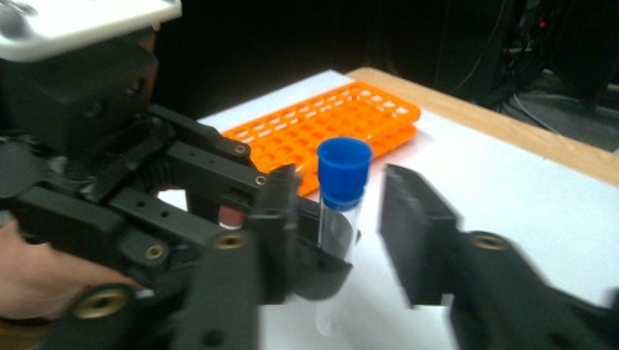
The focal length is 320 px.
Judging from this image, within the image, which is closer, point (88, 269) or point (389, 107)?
point (88, 269)

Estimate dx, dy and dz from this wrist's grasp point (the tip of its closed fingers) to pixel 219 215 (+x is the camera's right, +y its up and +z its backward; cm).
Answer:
(-5.5, -1.5, -5.3)

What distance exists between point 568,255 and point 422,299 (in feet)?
0.913

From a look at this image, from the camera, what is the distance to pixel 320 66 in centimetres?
140.4

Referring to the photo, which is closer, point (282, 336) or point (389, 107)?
point (282, 336)

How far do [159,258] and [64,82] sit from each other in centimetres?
6.3

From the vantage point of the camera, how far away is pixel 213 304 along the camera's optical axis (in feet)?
0.166

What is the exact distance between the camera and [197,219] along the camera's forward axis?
0.117m

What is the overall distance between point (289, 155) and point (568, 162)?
34.4 cm

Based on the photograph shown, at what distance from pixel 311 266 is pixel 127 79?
0.303 feet

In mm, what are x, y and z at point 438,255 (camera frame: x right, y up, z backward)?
(29, -18, -70)

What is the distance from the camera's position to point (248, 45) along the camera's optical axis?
1.081m

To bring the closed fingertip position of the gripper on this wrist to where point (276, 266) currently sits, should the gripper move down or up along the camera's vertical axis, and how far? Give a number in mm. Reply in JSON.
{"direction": "down", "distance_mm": 17}

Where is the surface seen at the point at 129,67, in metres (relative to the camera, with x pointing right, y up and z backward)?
(-0.063, 0.038, -0.111)

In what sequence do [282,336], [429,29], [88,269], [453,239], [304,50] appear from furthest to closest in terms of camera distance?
[429,29] > [304,50] > [282,336] > [88,269] > [453,239]

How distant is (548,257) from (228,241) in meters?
0.305

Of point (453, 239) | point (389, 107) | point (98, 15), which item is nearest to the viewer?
point (453, 239)

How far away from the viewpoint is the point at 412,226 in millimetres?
74

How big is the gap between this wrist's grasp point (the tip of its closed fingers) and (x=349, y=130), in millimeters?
261

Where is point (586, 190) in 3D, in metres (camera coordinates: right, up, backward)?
(0.285, -0.016, -0.324)

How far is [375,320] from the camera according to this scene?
0.242 metres

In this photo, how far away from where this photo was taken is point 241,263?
61mm

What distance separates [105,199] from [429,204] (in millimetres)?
111

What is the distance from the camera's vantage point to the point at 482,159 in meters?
0.377

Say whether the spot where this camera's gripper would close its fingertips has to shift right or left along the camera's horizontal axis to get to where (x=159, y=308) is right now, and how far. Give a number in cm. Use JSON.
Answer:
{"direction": "left", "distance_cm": 3.6}

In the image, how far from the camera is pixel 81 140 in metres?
0.117
